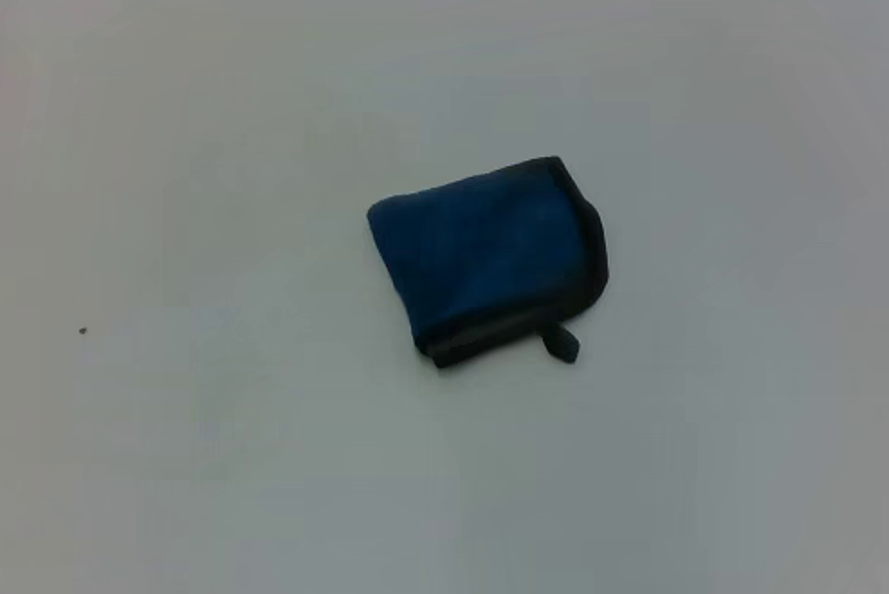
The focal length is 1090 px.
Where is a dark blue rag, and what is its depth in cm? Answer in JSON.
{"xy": [494, 257], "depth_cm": 57.2}
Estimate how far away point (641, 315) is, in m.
0.570
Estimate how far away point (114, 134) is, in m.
0.656
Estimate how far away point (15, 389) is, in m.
0.564
